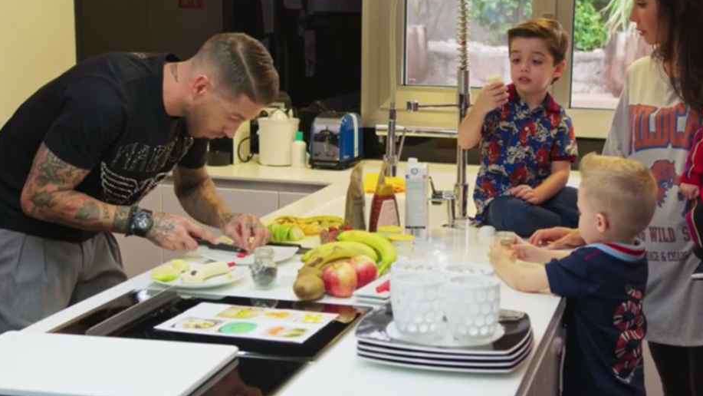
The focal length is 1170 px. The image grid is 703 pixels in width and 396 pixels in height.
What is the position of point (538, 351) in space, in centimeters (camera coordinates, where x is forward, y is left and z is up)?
(201, -33, -27)

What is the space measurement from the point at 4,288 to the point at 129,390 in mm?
1052

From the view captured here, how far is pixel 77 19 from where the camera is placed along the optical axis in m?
4.55

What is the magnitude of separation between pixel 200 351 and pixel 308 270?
48 cm

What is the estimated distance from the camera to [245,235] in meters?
2.70

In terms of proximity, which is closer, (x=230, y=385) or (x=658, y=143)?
(x=230, y=385)

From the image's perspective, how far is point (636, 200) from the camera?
2198mm

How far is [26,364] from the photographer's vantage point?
1.88m

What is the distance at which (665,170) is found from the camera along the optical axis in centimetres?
267

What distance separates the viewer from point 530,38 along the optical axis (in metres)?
2.92

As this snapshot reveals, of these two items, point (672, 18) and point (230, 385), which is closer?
point (230, 385)

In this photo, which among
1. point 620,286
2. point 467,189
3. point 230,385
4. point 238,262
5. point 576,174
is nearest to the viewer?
point 230,385

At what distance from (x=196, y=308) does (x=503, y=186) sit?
1079mm

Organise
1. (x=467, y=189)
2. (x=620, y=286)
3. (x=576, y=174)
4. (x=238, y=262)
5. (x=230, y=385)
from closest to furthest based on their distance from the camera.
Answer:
(x=230, y=385) → (x=620, y=286) → (x=238, y=262) → (x=467, y=189) → (x=576, y=174)

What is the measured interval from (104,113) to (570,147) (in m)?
1.21

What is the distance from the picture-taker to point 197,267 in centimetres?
243

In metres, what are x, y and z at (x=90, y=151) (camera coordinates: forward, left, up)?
(2.52, 0.55, 0.10)

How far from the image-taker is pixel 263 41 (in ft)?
14.8

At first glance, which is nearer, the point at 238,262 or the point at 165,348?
the point at 165,348

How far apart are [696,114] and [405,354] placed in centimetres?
111

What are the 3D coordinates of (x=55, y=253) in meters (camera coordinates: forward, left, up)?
(2.73, 0.68, -0.13)

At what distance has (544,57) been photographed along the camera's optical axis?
2.93 m

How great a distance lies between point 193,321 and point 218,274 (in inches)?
11.0
